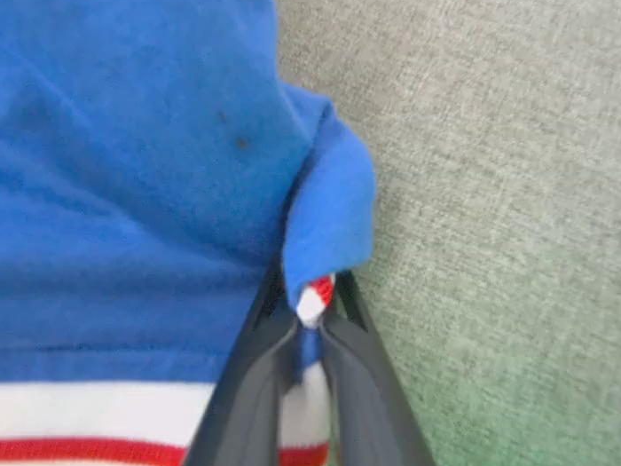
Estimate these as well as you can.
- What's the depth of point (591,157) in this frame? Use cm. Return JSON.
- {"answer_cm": 11.3}
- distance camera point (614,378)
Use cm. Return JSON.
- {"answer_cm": 10.1}
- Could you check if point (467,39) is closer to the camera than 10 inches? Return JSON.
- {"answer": true}
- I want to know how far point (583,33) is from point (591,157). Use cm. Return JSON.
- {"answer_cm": 4.0}
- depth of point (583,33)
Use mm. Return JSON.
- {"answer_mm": 123}
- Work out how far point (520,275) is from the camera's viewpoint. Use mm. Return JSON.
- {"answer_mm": 106}
